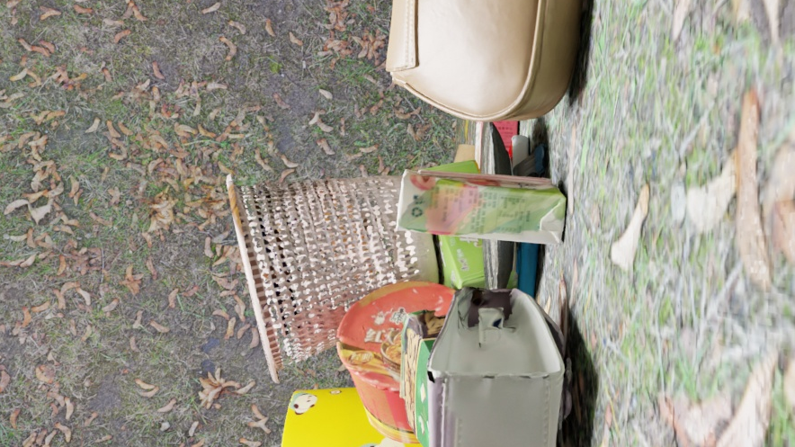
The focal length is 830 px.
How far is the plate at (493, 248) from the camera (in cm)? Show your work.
Opposite edges: (493, 123), (496, 289)
True span across the line of sight ≈ 15.4 cm
Span in pixels = √((496 − 493)² + (289 − 123)²) = 166 px
Depth = focal length × true span ÷ span in pixels = 830 × 15.4 ÷ 166 = 77.0 cm
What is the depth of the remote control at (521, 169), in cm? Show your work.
Opposite edges: (520, 134), (520, 273)
True span across the line of sight ≈ 13.9 cm
Span in pixels = 273 − 134 = 139 px
Depth = focal length × true span ÷ span in pixels = 830 × 13.9 ÷ 139 = 83.0 cm
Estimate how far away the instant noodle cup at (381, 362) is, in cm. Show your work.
Opposite edges: (425, 281), (384, 436)
True span across the line of sight ≈ 15.9 cm
Span in pixels = √((425 − 384)² + (436 − 281)²) = 160 px
Depth = focal length × true span ÷ span in pixels = 830 × 15.9 ÷ 160 = 82.5 cm
